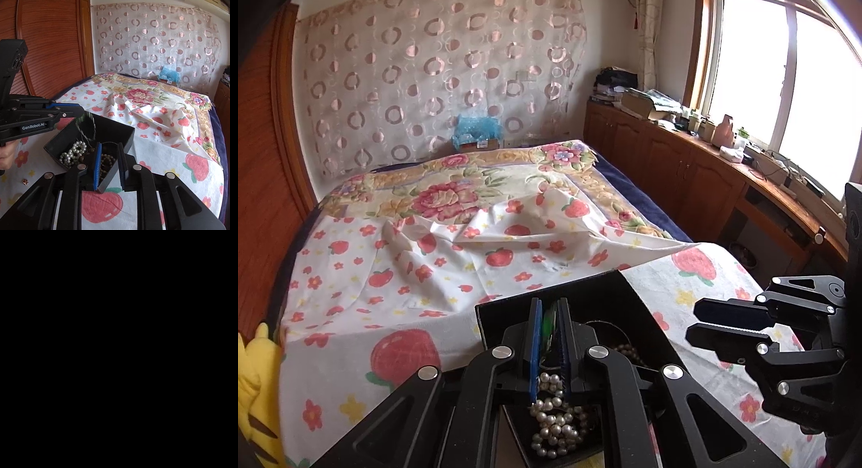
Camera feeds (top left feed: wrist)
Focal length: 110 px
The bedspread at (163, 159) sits 0.204 metres from the camera.
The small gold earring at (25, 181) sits 0.144 metres from the camera.
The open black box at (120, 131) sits 0.214 metres from the camera.
